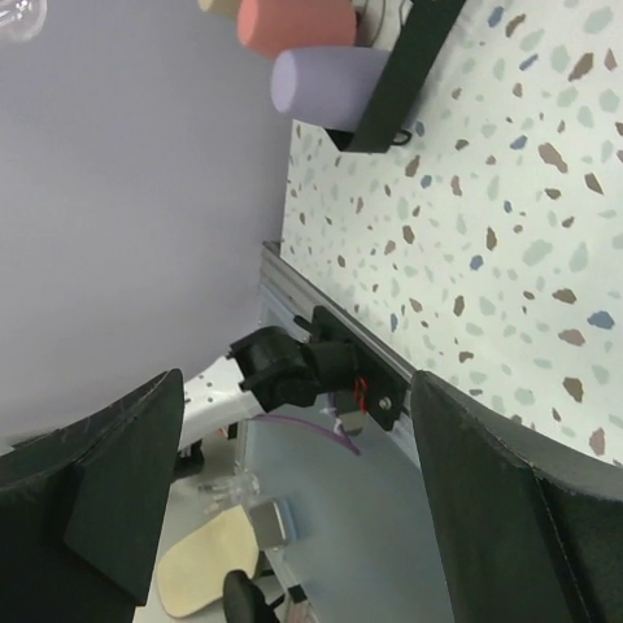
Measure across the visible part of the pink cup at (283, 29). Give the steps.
Real span ~ 12.0 cm
Edge pixels: (238, 29), (356, 29)
Span in pixels = 356 - 238 = 118 px
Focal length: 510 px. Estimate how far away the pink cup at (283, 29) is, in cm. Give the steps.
Depth = focal length * real span / span in pixels = 510 * 12.0 / 118 = 51.9 cm
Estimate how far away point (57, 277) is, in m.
0.718
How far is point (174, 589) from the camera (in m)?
2.333
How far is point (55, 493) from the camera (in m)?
0.072
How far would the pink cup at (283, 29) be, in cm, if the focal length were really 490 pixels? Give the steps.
Depth = focal length * real span / span in pixels = 490 * 12.0 / 118 = 49.8 cm
